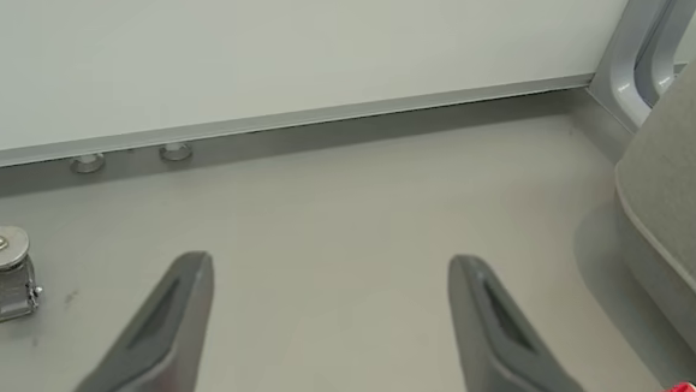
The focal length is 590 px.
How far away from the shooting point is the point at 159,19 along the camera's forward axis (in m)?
0.542

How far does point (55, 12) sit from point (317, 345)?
0.381 m

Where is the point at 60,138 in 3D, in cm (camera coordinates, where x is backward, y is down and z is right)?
(-58.6, -6.0, -29.2)

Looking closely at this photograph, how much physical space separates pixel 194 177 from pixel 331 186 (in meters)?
0.164

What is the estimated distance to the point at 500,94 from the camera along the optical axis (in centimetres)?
77.7

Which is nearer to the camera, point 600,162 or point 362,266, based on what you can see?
point 362,266

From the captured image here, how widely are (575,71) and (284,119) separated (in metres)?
0.399

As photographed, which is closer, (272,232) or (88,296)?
(88,296)

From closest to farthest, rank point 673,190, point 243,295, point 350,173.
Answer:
point 673,190
point 243,295
point 350,173

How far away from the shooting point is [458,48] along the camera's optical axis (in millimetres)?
698

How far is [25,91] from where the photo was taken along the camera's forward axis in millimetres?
539

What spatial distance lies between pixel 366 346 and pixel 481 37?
383 mm

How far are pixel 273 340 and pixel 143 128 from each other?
264mm

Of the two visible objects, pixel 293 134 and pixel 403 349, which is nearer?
pixel 403 349

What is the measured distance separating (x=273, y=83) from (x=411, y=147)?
0.732 ft

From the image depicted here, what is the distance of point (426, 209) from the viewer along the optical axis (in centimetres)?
70.0

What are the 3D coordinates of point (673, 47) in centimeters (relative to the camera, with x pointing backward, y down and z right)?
(-80.8, -19.7, 43.4)

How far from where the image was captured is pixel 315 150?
752mm

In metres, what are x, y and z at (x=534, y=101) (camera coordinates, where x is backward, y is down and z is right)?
(-0.886, -0.139, 0.275)

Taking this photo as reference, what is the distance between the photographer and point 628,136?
33.24 inches

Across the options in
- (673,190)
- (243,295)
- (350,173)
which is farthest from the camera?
(350,173)

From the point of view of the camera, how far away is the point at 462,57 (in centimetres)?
70.7

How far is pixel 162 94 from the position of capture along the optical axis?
596 millimetres
